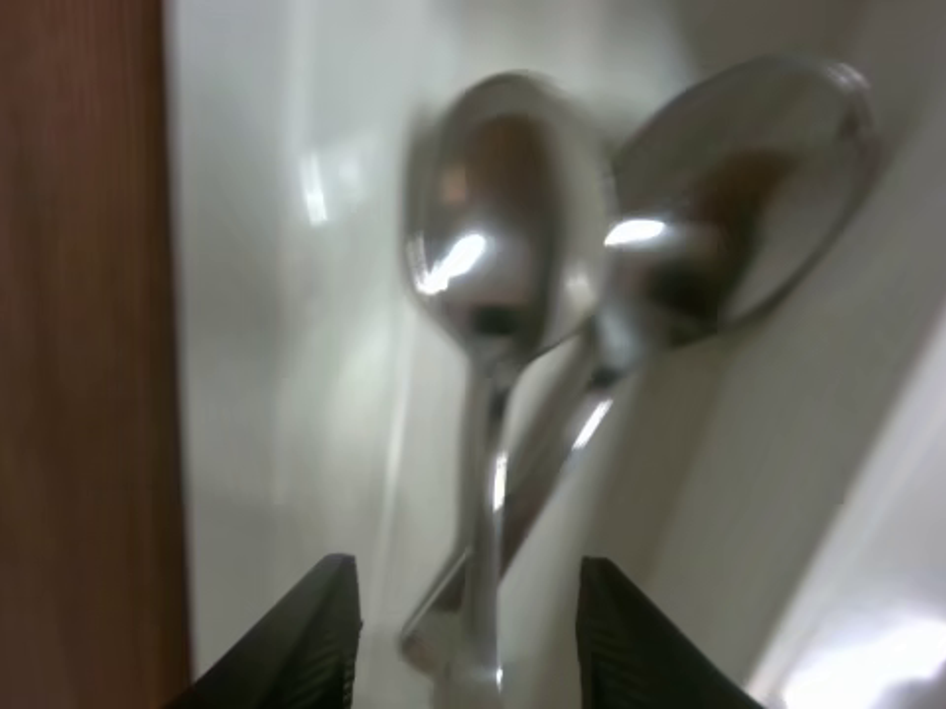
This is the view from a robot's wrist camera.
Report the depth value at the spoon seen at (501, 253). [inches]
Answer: 4.6 inches
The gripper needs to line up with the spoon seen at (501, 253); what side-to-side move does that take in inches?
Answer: 0.3 inches to the right
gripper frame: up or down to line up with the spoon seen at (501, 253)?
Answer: up
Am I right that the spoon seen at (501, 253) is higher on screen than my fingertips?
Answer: yes
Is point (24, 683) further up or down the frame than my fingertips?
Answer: down
